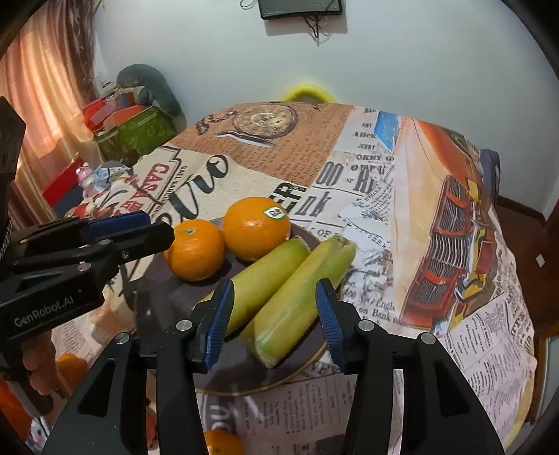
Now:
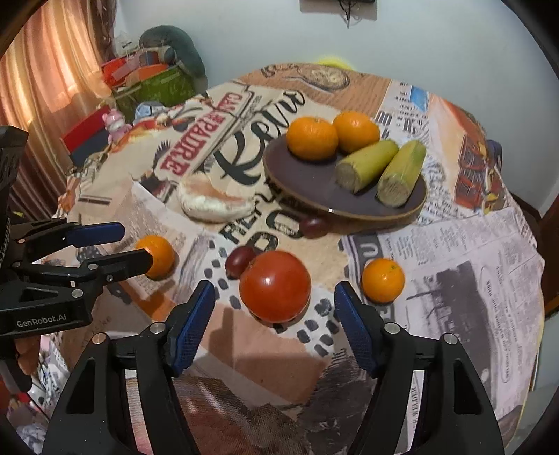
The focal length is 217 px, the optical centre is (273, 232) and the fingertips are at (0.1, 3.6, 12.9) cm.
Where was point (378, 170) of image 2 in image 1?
[251, 310]
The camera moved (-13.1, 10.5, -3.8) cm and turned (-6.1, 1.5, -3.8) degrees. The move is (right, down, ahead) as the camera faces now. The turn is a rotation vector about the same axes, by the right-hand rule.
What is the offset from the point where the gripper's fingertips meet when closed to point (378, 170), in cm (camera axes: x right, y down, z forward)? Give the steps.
In image 1: (251, 310)
Lens distortion: too large to triangulate
Depth by eye ≈ 19.7 cm
Right of the camera ≈ 10.8 cm
Down from the camera ≈ -6.3 cm
Offset = (right, down, depth) − fingertips = (10.8, -6.3, 19.7) − (0.1, 3.6, 12.9) = (10.7, -9.9, 6.8) cm
Between the fingers? no
